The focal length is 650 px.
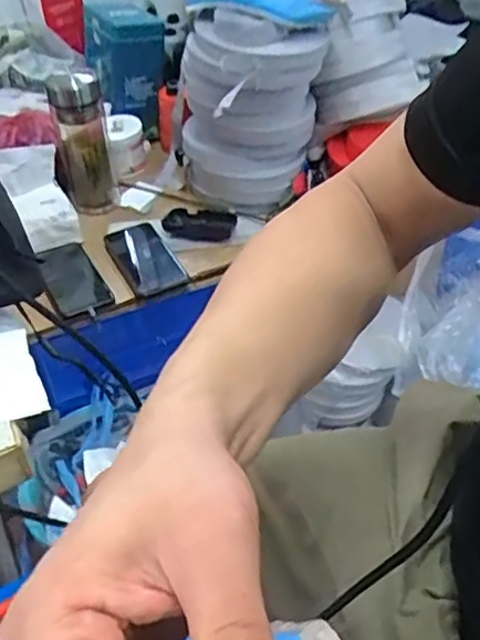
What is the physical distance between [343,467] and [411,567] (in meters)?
0.112

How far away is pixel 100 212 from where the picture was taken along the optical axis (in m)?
1.046

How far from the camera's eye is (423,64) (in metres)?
1.151

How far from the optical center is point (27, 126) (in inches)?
44.00

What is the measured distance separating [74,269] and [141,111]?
324 millimetres

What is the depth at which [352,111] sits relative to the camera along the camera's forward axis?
1056 mm

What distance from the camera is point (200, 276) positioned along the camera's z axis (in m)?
0.934

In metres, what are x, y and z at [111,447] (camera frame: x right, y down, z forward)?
(-0.194, 0.192, 0.989)

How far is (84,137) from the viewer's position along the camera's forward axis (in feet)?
3.381

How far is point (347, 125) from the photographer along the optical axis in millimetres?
1065

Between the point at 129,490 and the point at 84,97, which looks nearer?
the point at 129,490

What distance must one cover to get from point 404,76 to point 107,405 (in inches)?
28.92

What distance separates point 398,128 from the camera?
0.396 m

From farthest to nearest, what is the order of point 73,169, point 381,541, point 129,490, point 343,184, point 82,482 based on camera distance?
point 73,169, point 82,482, point 381,541, point 343,184, point 129,490

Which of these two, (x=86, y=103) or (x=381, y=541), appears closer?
(x=381, y=541)

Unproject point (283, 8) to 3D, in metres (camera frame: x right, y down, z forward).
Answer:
(0.062, -0.439, 0.916)

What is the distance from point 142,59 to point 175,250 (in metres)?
0.422

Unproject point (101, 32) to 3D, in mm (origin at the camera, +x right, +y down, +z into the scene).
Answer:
(-260, -540, 1232)

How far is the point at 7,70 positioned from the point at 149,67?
29.7 centimetres

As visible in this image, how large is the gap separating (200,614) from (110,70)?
114.4cm

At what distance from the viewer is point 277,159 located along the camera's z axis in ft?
3.337

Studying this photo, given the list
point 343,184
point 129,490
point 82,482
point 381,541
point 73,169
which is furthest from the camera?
point 73,169

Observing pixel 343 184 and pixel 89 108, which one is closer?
pixel 343 184
